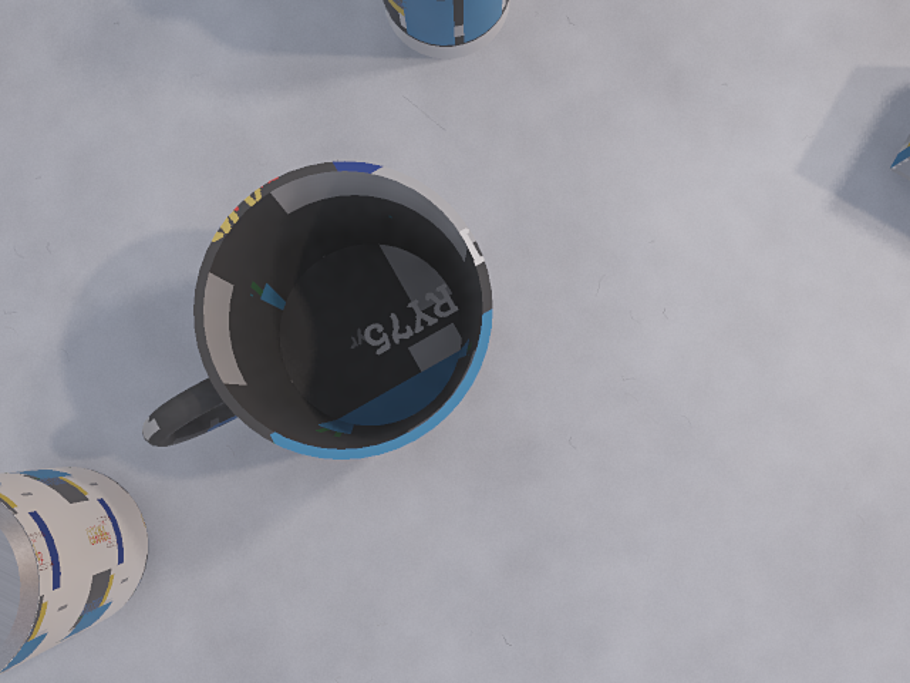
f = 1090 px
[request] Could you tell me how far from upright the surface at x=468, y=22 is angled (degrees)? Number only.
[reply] 0
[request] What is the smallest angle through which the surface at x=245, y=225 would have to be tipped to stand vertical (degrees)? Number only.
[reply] 2
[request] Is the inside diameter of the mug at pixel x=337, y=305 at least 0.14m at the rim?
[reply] no
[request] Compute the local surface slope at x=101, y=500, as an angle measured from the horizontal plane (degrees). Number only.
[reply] 90
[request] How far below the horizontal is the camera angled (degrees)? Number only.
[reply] 85
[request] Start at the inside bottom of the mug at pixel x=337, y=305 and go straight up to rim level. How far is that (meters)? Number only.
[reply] 0.10
